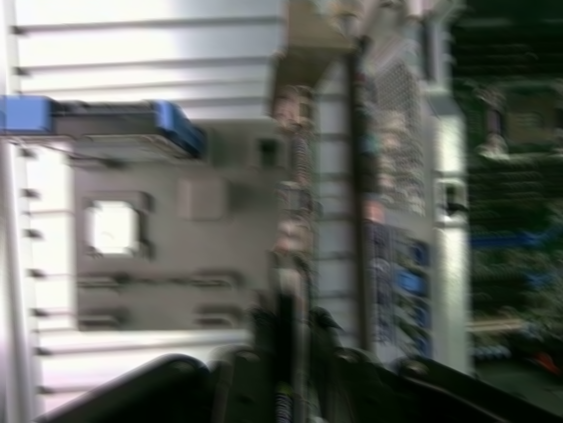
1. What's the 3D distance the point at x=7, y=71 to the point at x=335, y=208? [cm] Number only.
35.7
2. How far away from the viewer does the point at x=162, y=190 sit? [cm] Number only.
38.7
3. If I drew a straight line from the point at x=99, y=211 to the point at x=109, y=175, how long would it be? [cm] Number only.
3.8
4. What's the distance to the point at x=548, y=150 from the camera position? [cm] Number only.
39.0
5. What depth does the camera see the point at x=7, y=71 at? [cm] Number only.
37.9
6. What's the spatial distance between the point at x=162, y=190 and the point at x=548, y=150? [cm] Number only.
38.5
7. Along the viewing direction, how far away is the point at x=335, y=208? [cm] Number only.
40.4
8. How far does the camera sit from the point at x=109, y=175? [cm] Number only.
38.1
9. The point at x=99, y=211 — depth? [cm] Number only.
36.9
